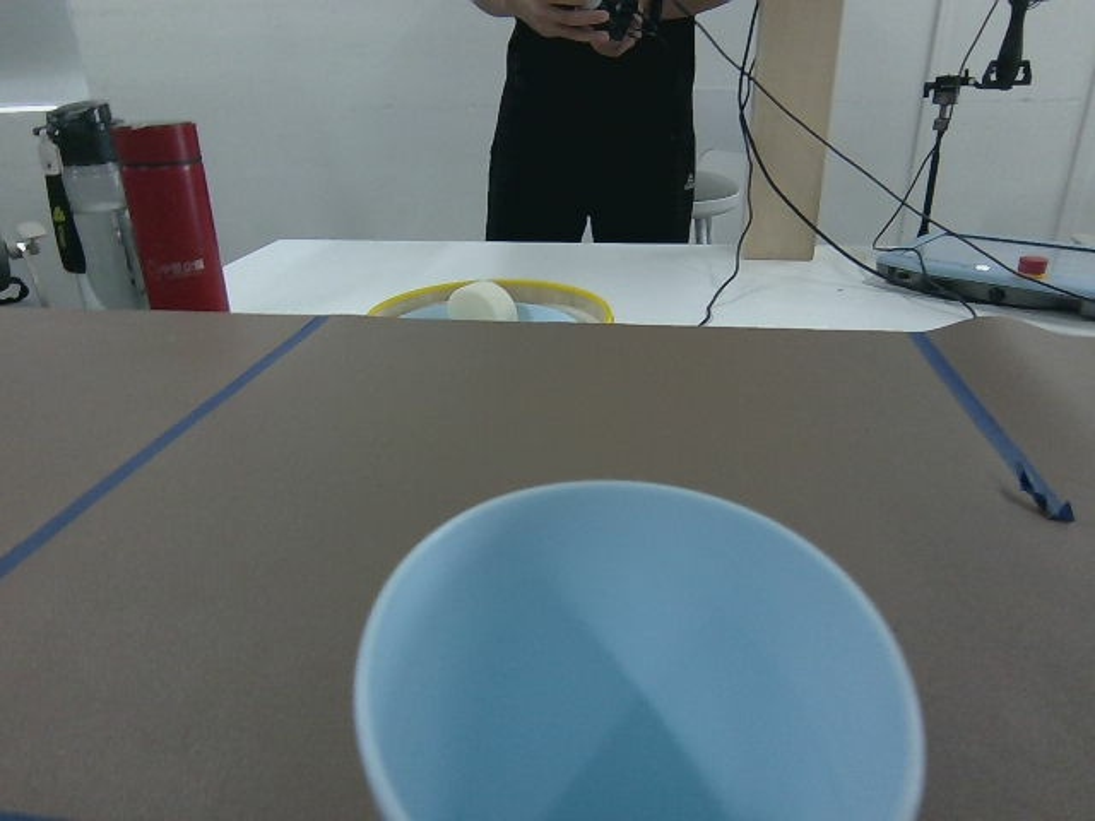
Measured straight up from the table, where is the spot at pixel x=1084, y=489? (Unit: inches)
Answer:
0.0
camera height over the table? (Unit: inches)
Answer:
7.1
